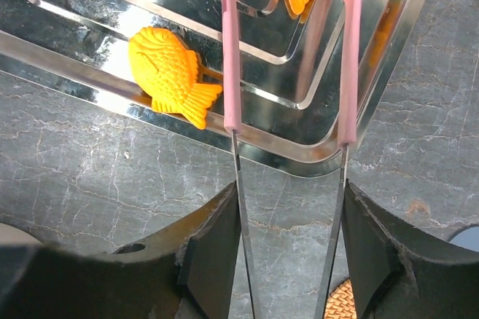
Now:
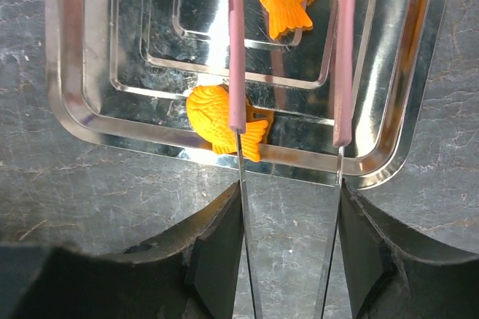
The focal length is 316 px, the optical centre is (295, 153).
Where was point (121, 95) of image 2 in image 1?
[33, 11]
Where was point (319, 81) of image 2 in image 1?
[285, 57]
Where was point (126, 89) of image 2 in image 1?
[42, 4]
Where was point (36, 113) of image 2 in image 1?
out of view
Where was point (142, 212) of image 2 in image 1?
[36, 165]
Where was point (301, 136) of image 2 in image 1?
[253, 111]
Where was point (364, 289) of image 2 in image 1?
on the gripper
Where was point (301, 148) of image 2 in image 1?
[251, 125]
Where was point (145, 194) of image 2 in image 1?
[45, 143]
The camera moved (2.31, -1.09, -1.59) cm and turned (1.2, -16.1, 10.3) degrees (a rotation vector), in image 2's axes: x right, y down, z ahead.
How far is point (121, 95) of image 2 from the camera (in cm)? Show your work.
Match in image 1: (33, 11)
Lens distortion: small
Without the rotation = (33, 11) rotated by (-1.2, 16.1, -10.3) degrees = (142, 75)
Parallax in x = 142 − 121 = 21 px
Pixels from centre = 142 − 295 = -153 px
Depth = (focal length × move right − pixels from centre × move ahead) / parallax = (316 × 2.31 − (-153) × (-1.59)) / 21 = (729.96 − 243.27) / 21 = 486.69 / 21 = 23.2 cm
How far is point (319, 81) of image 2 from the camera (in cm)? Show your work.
Match in image 1: (285, 57)
Lens distortion: small
Without the rotation = (285, 57) rotated by (-1.2, 16.1, -10.3) degrees = (358, 57)
Parallax in x = 358 − 319 = 39 px
Pixels from centre = 358 − 295 = 63 px
Depth = (focal length × move right − pixels from centre × move ahead) / parallax = (316 × 2.31 − 63 × (-1.59)) / 39 = (729.96 − (-100.17)) / 39 = 830.13 / 39 = 21.3 cm
